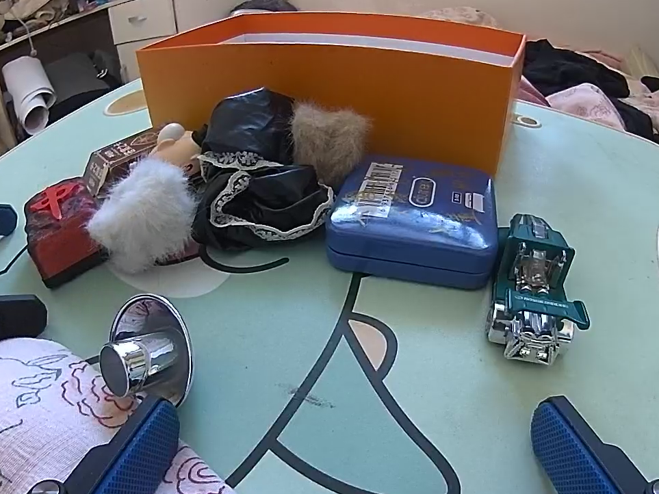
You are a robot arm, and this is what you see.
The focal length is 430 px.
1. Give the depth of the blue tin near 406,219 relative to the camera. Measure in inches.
Roughly 6.1in.
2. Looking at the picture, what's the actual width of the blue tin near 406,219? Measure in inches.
It's about 2.5in across.
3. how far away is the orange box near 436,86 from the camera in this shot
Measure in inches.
Roughly 6.8in.
